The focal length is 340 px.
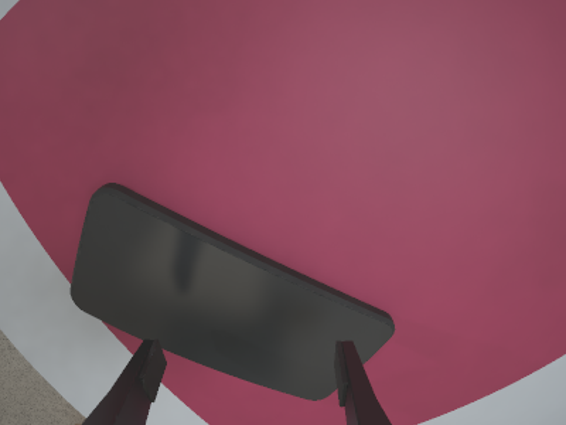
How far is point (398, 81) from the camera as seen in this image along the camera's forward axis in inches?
4.33

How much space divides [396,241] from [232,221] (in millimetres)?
68

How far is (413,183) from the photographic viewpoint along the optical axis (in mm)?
126

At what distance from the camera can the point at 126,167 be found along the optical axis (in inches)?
4.81

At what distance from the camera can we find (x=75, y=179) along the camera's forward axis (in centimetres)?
12.3

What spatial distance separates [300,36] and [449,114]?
6.1 cm

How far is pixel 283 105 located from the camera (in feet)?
0.374

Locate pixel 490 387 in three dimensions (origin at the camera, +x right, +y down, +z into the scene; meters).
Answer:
(0.148, 0.124, 0.191)

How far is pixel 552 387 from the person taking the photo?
208mm

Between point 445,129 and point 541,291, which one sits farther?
point 541,291

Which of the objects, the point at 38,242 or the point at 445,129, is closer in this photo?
the point at 445,129

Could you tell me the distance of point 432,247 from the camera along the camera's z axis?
13.9 centimetres

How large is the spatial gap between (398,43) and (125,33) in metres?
0.095

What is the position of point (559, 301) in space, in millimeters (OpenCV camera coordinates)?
(170, 52, 158)

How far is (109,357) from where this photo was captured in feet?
0.563

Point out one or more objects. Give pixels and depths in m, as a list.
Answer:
- phone (215, 298): 0.138 m

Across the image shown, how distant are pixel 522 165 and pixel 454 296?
0.236 ft
